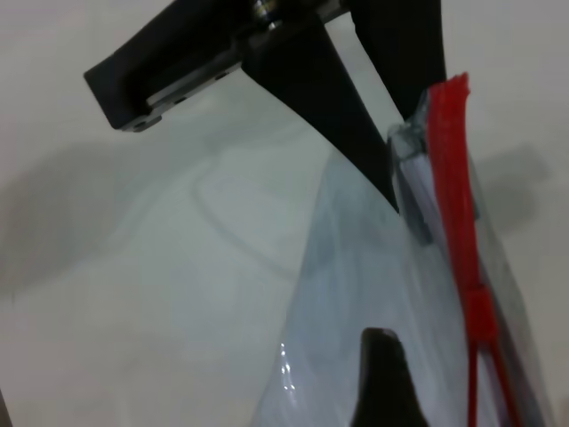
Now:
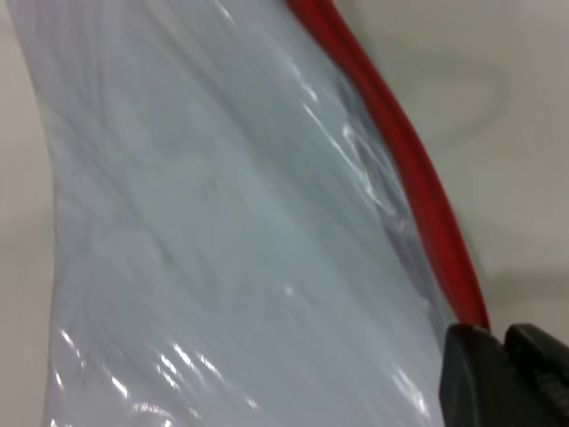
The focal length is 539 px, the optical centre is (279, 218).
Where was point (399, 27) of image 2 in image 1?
out of view
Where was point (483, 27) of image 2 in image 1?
out of view
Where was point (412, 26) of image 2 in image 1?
out of view
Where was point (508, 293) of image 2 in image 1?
out of view
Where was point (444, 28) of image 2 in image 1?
out of view
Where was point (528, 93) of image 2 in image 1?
out of view
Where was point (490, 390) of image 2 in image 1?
on the gripper
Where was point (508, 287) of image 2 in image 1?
out of view
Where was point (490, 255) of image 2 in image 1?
out of view
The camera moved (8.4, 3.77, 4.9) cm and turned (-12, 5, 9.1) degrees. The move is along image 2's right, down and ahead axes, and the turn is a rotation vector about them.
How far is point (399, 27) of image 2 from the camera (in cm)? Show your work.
Match in image 1: out of view, so can't triangulate
Depth ~ 25.2 cm
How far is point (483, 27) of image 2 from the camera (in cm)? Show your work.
Match in image 1: out of view, so can't triangulate
Depth ~ 24.0 cm
